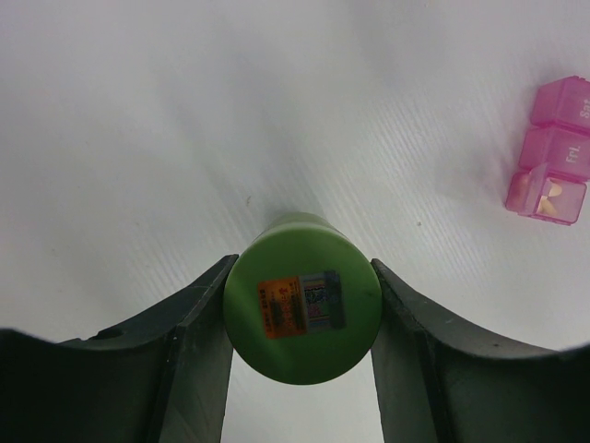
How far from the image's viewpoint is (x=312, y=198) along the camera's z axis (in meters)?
0.23

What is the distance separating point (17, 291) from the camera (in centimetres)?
21.8

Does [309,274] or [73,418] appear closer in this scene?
[73,418]

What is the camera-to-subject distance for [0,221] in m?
0.21

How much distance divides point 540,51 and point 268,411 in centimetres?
29.8

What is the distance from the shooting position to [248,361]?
10.9 cm

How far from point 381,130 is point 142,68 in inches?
5.76

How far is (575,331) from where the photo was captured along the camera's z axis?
26.3 cm

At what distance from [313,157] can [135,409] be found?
0.596ft

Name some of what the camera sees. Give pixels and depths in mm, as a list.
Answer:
- green bottle (302,298): 108 mm

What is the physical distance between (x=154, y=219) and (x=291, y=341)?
14.6 centimetres

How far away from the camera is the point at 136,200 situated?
0.712ft

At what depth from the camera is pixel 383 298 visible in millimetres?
109

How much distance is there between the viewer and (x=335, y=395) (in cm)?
25.1

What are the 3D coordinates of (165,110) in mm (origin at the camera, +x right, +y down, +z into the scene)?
(-79, -66, 211)

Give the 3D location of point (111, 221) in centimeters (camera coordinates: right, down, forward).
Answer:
(-11.5, -0.1, 21.7)

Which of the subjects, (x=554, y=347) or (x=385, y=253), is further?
(x=554, y=347)

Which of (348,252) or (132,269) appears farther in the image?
(132,269)
